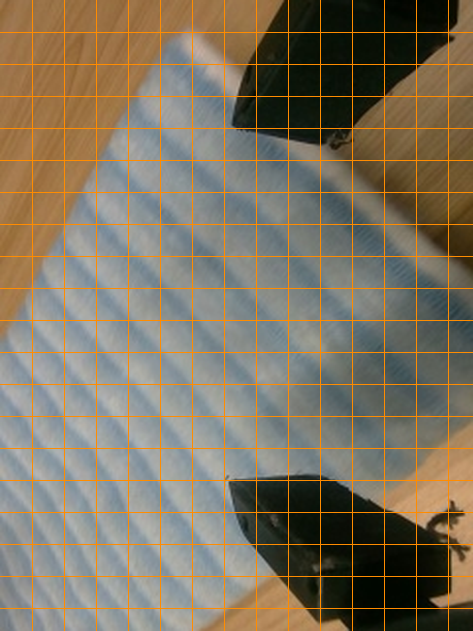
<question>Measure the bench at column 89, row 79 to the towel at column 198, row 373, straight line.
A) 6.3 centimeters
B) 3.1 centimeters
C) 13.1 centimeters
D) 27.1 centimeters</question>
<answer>C</answer>
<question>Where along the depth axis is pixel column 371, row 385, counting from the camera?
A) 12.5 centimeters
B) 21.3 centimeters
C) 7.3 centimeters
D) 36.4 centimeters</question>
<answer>A</answer>
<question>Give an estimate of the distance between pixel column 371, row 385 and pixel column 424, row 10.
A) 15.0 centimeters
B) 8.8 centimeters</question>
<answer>B</answer>
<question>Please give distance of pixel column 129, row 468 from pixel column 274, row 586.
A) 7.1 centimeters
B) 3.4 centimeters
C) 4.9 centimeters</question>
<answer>A</answer>
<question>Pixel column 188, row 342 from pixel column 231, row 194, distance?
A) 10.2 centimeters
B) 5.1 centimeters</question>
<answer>B</answer>
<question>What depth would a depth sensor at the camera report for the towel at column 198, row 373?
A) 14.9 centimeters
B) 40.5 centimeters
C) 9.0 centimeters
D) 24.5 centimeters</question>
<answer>A</answer>
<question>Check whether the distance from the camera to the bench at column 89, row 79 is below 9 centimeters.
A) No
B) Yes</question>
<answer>A</answer>
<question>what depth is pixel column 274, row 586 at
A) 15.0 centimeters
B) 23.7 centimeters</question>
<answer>A</answer>
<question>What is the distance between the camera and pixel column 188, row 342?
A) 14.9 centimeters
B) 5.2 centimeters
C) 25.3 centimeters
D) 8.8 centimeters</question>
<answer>A</answer>
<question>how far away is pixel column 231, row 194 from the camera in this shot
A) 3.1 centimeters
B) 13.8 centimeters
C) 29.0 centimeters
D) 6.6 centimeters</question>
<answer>B</answer>
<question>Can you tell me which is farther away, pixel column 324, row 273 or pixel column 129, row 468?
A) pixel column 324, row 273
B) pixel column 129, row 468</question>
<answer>B</answer>
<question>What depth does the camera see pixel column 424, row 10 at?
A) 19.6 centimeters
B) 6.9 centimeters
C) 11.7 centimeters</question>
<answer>B</answer>
